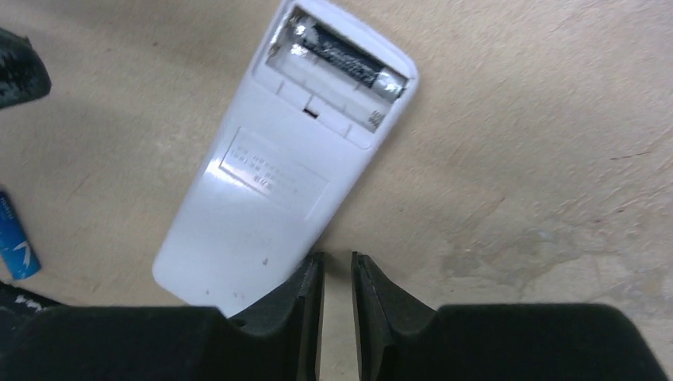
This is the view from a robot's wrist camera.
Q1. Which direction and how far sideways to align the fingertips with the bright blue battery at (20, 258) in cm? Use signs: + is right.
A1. -15.1

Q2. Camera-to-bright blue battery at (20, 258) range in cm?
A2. 16.2

